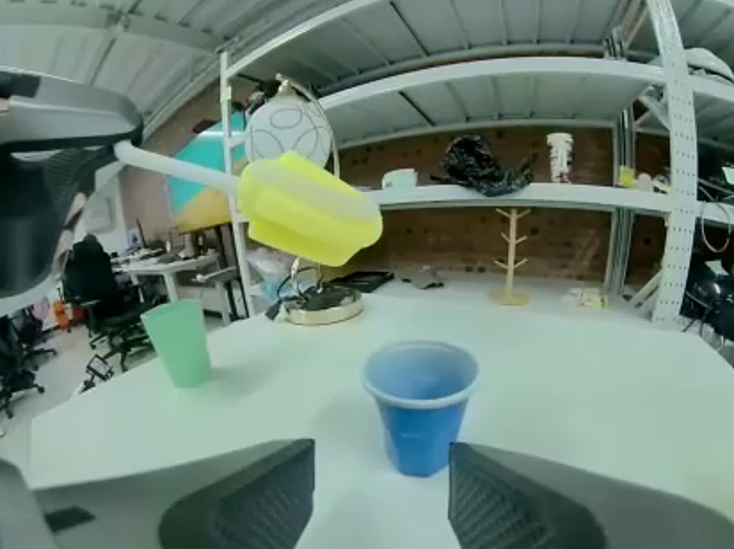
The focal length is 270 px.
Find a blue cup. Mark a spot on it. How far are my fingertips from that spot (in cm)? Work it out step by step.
Where the fingertips would meet: at (368, 441), depth ≈ 10.7 cm
Blue cup: at (420, 384), depth ≈ 18.8 cm
Forward = object depth − fingertip depth = 18.8 − 10.7 = 8.1 cm
Right of the fingertips ≈ 3.2 cm
Down from the fingertips ≈ -0.3 cm
Straight-line distance = √(forward² + right² + down²) = √(8.1² + 3.2² + (-0.3)²) = 8.7 cm
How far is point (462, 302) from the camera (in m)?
1.04
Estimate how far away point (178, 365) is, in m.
0.27
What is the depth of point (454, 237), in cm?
159.8
